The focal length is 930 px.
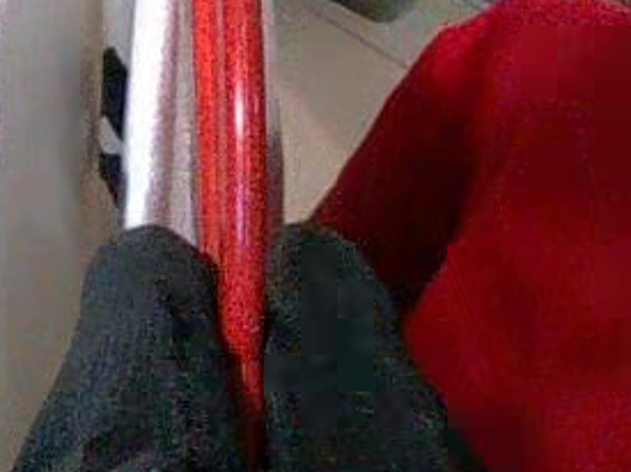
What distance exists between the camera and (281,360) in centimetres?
7.3

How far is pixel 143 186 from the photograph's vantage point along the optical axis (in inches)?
4.49

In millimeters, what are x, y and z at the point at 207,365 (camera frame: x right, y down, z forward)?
(-8, 10, 70)

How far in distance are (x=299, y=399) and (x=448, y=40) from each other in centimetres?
18.3

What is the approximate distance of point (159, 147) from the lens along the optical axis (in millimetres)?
115

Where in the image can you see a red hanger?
(223, 72)

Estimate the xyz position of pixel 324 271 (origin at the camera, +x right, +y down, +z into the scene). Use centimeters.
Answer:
(0.1, 0.3, 8.6)

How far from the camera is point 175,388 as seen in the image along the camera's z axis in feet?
0.218

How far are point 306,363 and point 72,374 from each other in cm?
1.9

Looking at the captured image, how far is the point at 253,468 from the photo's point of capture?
69 millimetres

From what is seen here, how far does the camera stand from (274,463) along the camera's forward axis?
67mm

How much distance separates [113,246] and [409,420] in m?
0.035

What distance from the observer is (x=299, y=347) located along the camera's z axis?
0.247ft

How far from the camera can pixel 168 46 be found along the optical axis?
11.9 cm
